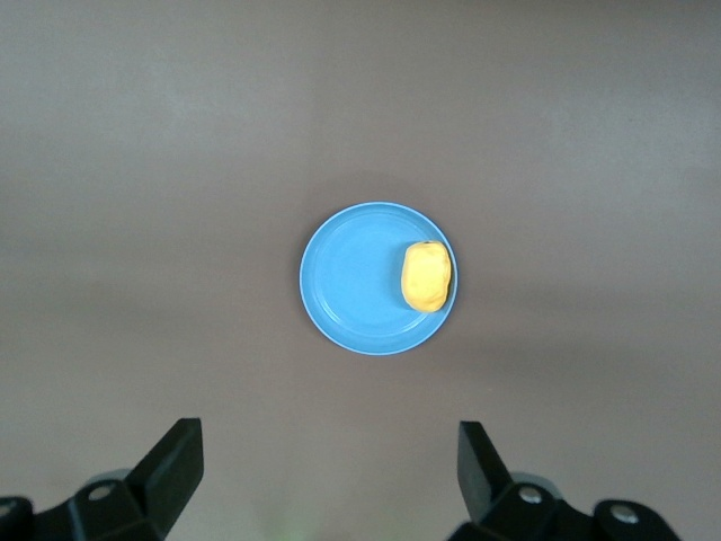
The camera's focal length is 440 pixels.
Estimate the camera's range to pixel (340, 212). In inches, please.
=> 21.2
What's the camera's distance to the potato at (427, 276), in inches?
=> 20.7
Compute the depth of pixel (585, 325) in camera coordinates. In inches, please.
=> 22.9
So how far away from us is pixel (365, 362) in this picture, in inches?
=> 23.6
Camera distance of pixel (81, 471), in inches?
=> 25.5
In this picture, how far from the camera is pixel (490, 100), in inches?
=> 20.7
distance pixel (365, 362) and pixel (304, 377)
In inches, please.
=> 3.5
